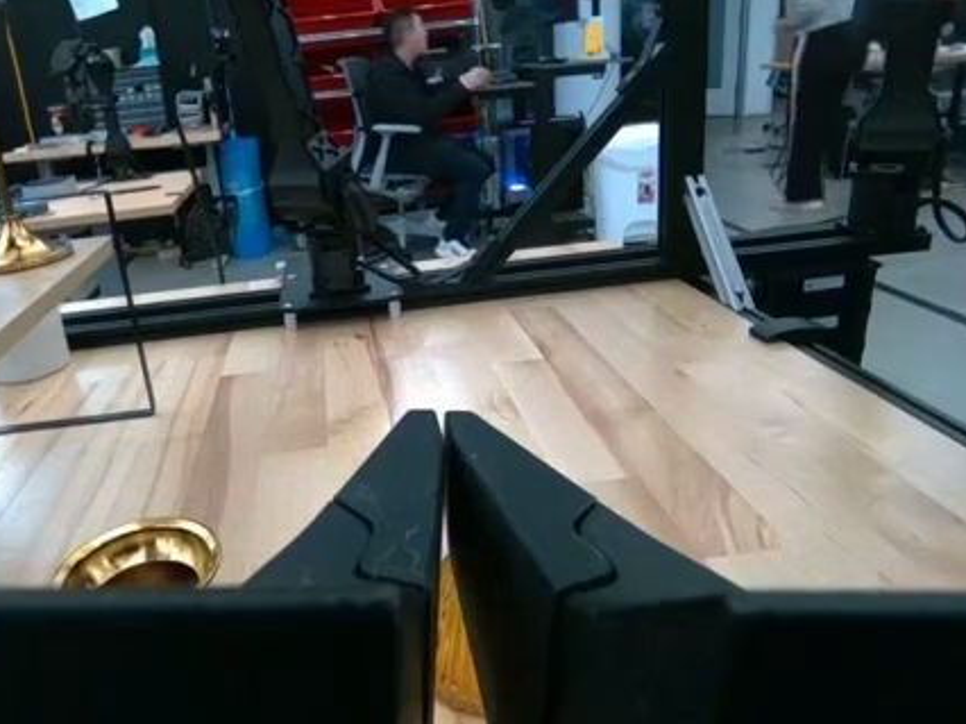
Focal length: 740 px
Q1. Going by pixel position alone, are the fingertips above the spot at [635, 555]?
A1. Yes.

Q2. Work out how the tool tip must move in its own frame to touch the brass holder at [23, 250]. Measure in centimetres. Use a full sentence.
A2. In gripper coordinates, the offset from the fingertips to the brass holder at [23, 250] is 24.1 cm to the left, 6.3 cm down and 36.8 cm forward.

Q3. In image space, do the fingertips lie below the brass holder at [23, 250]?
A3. Yes.

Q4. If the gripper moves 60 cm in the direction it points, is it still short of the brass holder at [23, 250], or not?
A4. no

